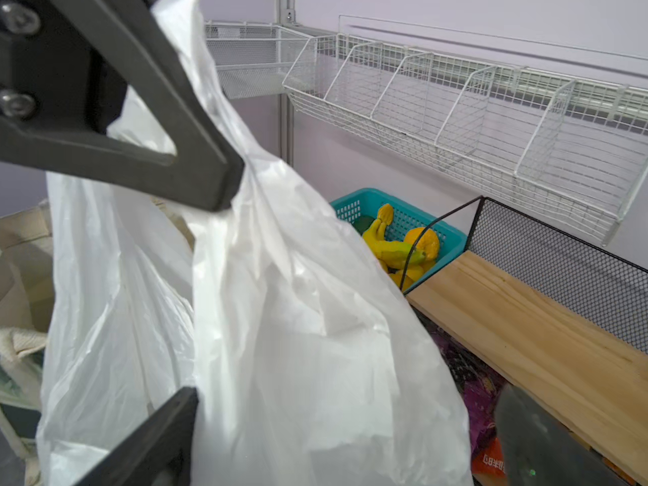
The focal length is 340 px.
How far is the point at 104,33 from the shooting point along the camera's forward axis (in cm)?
7.7

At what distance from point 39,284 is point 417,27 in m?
0.627

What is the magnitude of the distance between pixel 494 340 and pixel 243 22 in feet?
2.458

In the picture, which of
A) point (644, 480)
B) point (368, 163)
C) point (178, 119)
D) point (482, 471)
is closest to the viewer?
point (178, 119)

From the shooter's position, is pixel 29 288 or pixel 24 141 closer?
pixel 24 141

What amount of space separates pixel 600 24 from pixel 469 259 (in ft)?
1.056

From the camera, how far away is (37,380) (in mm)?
272

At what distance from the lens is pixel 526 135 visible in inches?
19.28

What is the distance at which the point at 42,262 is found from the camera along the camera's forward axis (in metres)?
0.388

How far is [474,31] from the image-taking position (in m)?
0.482

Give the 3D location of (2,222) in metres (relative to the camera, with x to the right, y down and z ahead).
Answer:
(-0.307, -0.021, 0.349)

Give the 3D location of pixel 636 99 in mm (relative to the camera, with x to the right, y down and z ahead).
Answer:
(370, -159, 361)

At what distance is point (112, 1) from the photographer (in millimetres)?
76

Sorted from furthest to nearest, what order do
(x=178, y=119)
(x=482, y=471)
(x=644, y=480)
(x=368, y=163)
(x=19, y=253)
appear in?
(x=368, y=163) → (x=482, y=471) → (x=19, y=253) → (x=644, y=480) → (x=178, y=119)

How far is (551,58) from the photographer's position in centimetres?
42.2

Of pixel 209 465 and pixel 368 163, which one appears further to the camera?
pixel 368 163

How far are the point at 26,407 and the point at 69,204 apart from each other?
300 millimetres

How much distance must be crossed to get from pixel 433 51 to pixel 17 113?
57.2 cm

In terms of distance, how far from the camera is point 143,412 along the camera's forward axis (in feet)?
0.467

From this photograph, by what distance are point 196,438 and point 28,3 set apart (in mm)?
106

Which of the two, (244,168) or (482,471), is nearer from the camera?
(244,168)

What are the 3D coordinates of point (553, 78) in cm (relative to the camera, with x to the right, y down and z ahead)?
(30.8, -20.6, 41.5)

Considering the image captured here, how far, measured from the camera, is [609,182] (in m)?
0.432
